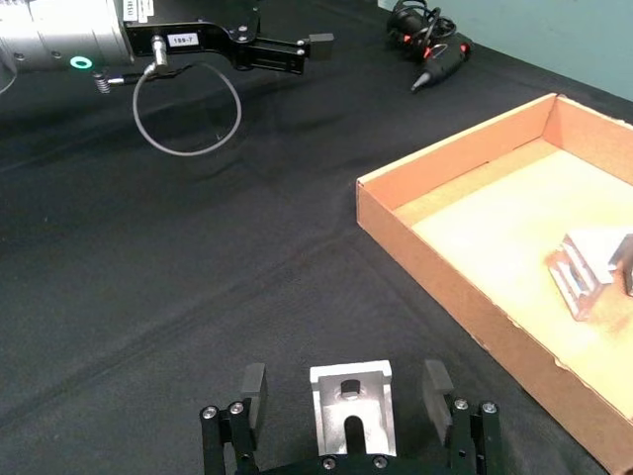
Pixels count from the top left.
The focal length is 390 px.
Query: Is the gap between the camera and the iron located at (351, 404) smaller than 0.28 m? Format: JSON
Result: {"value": true}
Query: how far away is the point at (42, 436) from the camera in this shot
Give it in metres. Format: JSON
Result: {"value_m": 0.198}
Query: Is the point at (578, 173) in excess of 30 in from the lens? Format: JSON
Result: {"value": false}
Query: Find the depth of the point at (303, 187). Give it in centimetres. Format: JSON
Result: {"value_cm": 32.1}
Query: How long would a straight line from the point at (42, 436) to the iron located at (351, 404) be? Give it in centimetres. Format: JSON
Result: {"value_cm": 16.0}
